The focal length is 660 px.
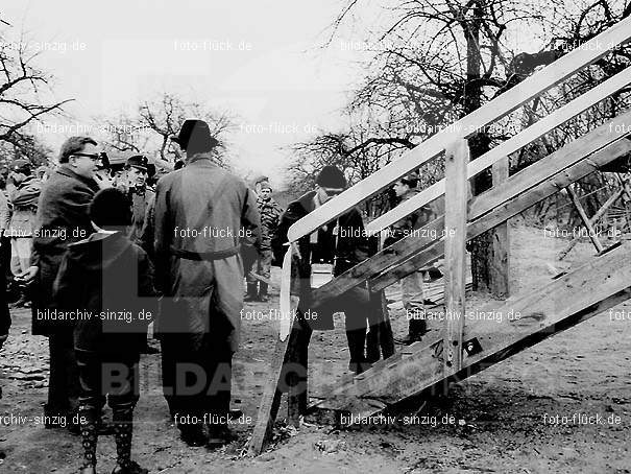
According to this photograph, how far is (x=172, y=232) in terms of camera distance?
4.18 metres

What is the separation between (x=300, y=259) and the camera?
399 cm

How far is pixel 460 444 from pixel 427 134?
22.1 feet

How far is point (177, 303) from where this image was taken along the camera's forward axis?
4123mm

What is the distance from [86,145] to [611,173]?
11.9 m

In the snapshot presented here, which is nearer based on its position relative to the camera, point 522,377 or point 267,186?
point 522,377

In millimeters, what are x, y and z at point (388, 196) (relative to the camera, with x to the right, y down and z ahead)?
(1031, -567, 9310)

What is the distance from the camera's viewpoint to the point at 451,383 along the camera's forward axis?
16.5 feet

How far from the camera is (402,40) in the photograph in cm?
987

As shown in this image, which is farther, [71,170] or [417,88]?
[417,88]

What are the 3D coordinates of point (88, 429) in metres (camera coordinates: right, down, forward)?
(-1.19, 1.01, 3.48)

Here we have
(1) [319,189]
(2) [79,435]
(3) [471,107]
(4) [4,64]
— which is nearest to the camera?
(2) [79,435]

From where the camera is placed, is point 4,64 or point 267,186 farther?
point 4,64

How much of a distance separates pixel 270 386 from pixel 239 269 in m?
0.78

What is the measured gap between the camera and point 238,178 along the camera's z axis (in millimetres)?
4233

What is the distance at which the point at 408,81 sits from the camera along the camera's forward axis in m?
9.87

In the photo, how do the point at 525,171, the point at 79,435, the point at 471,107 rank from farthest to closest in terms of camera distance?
the point at 471,107 > the point at 79,435 > the point at 525,171

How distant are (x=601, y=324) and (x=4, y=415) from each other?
648 centimetres

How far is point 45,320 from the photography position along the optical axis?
14.2 ft

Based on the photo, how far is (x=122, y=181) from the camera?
669cm

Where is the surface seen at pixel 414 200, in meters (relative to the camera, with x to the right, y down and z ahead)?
(0.63, -0.23, 4.19)

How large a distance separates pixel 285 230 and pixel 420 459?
1790 millimetres

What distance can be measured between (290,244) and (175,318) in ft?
2.88
